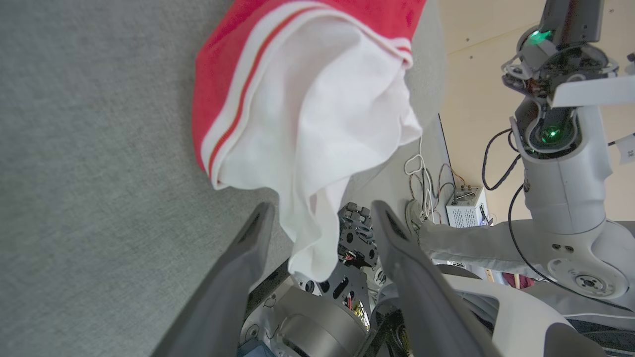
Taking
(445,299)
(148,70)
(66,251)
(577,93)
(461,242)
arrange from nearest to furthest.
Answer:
(445,299), (66,251), (148,70), (577,93), (461,242)

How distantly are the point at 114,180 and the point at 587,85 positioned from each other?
0.995ft

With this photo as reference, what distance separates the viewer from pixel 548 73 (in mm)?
178

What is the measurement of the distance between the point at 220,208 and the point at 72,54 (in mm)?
100

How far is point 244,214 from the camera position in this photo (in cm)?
16.2

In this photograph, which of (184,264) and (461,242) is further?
(461,242)

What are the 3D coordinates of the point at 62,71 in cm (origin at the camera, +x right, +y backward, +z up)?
(-11.3, -9.9, 5.2)

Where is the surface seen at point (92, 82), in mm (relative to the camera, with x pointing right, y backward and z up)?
(-105, -107, 50)

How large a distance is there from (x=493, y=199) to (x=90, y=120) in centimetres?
151.8

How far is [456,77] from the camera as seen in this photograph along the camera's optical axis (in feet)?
3.27

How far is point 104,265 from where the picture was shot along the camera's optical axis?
0.361 feet

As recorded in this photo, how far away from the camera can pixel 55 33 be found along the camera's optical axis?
0.318ft

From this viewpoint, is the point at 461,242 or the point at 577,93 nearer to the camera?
the point at 577,93

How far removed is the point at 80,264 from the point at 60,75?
84 millimetres

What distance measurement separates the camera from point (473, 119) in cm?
107.2

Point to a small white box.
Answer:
(467, 206)

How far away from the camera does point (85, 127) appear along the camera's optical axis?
10.5cm

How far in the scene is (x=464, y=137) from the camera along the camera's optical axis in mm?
1144
